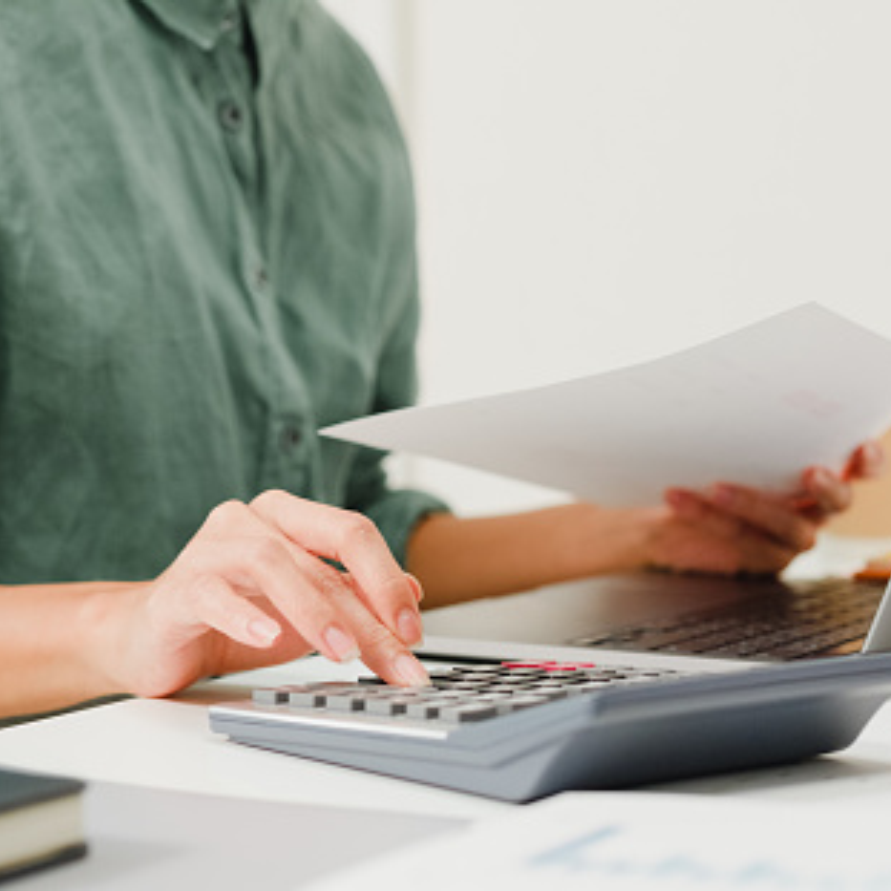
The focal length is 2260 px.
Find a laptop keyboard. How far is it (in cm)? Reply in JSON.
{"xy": [760, 625], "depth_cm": 85.9}
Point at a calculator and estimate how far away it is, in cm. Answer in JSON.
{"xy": [571, 720], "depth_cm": 58.7}
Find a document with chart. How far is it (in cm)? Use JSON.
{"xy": [683, 413], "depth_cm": 82.3}
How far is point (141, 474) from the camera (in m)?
1.01
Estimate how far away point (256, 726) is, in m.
0.67
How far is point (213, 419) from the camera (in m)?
1.03
